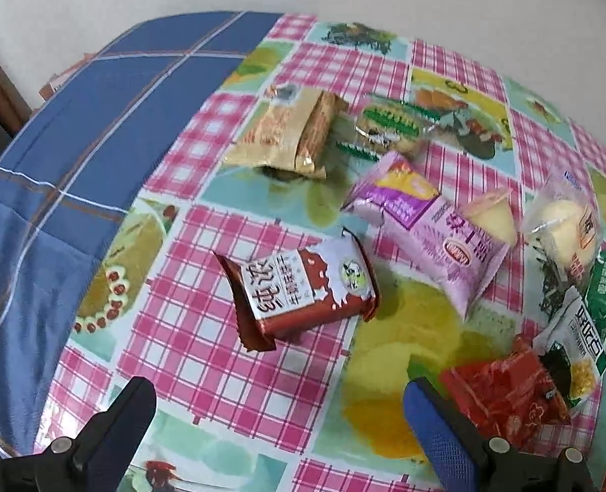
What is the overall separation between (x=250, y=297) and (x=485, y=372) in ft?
0.43

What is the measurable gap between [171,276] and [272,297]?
7.2 cm

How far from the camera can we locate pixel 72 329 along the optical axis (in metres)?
0.16

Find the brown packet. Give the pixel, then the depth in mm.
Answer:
(299,295), 151 mm

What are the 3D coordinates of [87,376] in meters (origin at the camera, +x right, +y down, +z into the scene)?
(-0.136, 0.078, 0.147)

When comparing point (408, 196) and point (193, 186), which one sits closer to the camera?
point (408, 196)

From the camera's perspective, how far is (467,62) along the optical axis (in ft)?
1.01

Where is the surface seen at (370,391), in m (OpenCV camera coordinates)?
(0.039, 0.078, 0.153)

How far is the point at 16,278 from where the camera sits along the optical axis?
0.17 meters

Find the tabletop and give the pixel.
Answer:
(203, 365)

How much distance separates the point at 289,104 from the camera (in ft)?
0.65

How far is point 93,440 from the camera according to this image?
54mm

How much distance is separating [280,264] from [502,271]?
0.16m

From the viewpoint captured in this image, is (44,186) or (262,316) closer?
(262,316)

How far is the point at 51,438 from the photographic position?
123 mm

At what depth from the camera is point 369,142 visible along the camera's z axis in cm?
21.2

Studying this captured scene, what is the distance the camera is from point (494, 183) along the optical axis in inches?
8.77

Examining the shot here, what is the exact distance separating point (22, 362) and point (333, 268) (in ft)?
0.76

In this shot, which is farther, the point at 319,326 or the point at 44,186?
the point at 44,186
